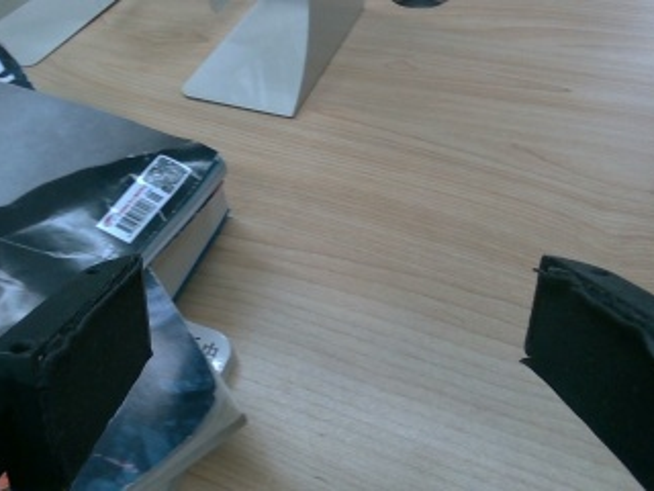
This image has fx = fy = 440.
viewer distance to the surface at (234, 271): 208 mm
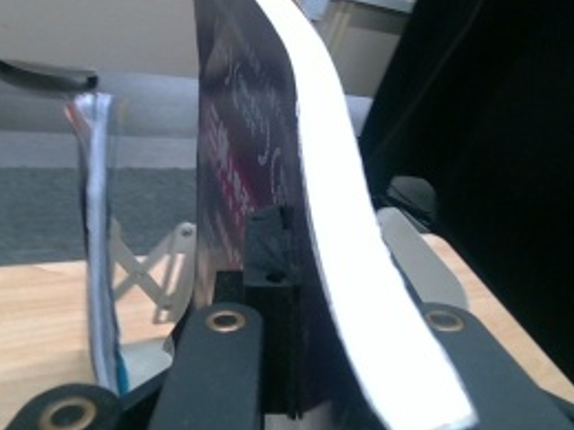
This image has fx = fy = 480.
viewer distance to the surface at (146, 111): 1955 mm
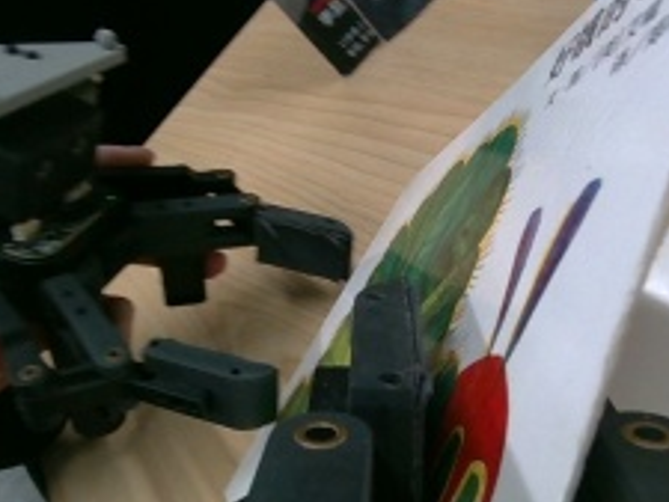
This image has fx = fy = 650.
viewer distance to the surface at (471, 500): 77 mm
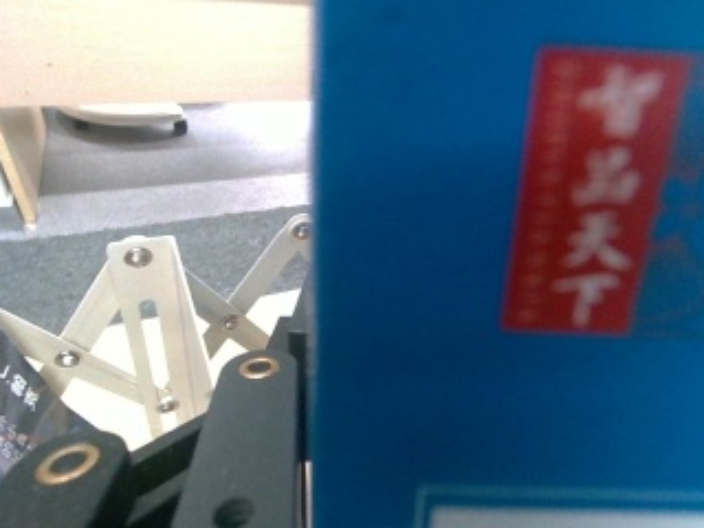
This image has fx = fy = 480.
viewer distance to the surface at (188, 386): 242 mm
